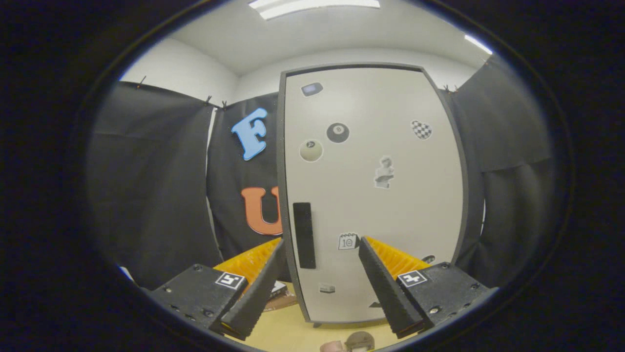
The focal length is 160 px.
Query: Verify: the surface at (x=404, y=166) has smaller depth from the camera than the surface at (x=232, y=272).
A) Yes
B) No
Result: B) No
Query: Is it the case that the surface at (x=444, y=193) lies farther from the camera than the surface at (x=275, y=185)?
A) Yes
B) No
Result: B) No
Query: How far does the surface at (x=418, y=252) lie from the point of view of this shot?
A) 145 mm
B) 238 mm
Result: B) 238 mm
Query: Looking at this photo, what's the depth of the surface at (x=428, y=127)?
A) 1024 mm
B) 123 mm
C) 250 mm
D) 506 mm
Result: C) 250 mm
